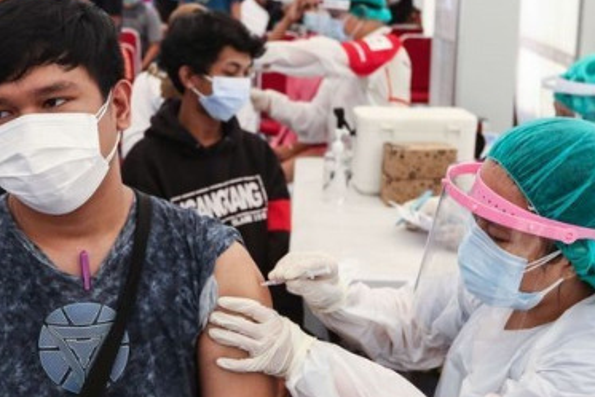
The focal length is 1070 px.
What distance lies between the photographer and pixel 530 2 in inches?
272

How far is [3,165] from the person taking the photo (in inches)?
52.5

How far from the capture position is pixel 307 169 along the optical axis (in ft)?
11.6

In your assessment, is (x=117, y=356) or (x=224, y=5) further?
(x=224, y=5)

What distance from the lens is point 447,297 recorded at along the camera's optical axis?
179 centimetres

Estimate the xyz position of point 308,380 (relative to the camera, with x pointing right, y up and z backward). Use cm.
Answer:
(2, -25, -150)

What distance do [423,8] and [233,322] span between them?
8.75 m

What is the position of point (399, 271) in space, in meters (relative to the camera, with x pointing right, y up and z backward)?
(0.23, -0.16, -2.39)

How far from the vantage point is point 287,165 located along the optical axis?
3.82 m

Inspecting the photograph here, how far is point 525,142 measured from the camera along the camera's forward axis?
1.49 meters

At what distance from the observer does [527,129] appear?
4.95 feet

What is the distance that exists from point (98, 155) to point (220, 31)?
4.37 ft

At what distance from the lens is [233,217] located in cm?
247

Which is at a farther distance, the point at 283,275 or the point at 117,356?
the point at 283,275

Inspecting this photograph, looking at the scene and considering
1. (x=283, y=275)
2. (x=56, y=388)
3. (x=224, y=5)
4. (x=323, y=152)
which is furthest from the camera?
(x=224, y=5)

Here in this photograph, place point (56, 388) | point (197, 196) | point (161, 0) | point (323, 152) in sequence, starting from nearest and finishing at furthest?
point (56, 388), point (197, 196), point (323, 152), point (161, 0)

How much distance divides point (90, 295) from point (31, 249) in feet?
0.30

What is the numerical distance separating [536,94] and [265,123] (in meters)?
2.19

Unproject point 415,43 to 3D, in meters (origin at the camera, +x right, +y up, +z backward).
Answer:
(0.69, 0.90, -6.24)

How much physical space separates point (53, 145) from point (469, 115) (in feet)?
6.72

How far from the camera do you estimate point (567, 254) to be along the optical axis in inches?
59.0

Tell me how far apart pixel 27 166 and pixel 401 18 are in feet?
22.0
